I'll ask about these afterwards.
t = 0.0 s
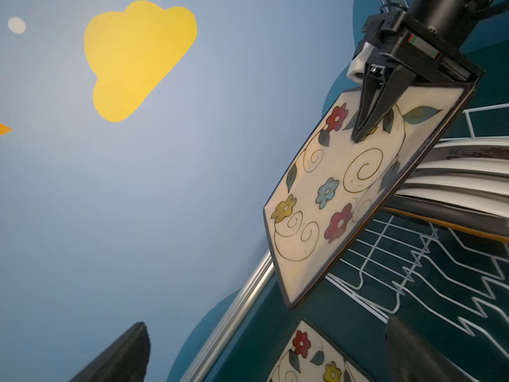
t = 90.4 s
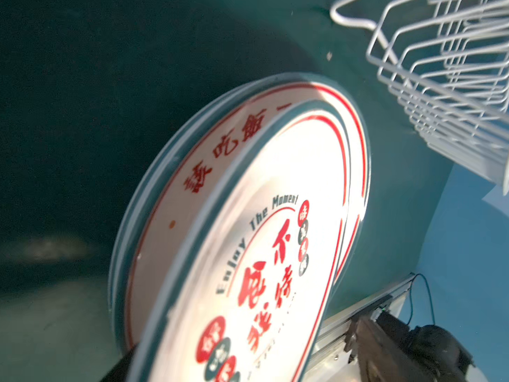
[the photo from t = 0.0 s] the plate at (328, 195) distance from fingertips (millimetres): 190
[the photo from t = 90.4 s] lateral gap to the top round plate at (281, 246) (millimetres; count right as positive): 13
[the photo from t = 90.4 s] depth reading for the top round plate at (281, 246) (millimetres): 145
